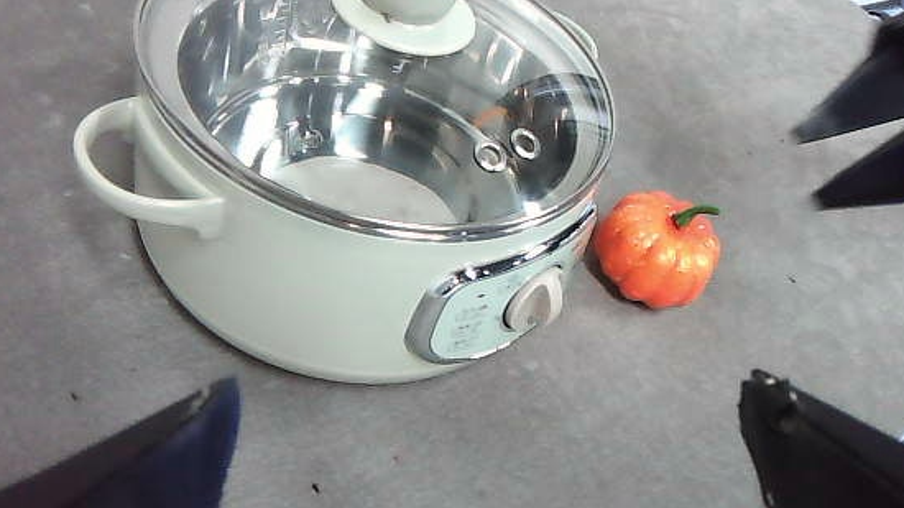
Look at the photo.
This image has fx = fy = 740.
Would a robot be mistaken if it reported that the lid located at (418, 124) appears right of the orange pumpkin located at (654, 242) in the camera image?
Yes.
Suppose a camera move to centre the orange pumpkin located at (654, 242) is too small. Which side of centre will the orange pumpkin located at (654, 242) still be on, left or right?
Right.
